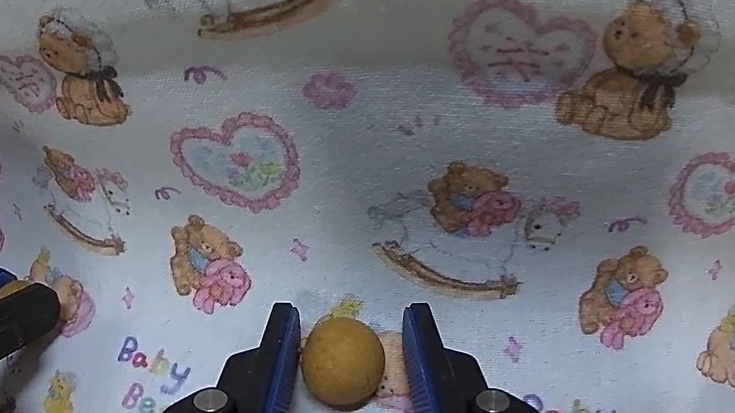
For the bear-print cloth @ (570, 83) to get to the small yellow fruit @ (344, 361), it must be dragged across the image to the left.
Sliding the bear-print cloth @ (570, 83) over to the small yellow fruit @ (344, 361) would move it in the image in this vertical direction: down.
